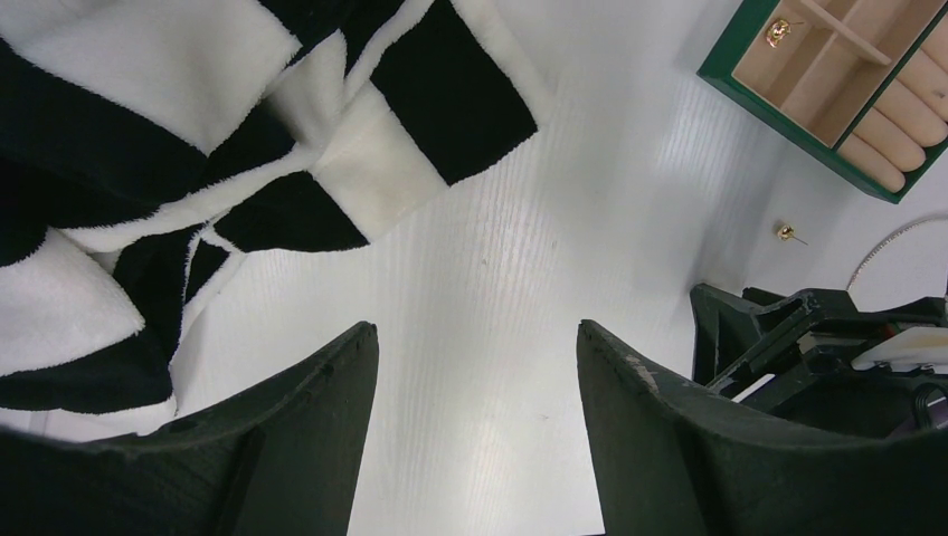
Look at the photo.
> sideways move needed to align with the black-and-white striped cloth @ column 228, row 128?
left: 3.3 inches
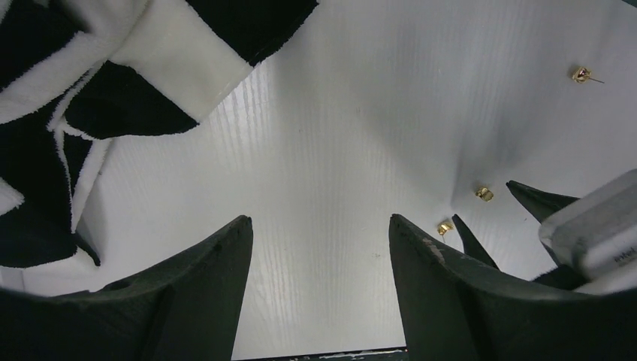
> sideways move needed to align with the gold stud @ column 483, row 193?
right: 5.3 inches
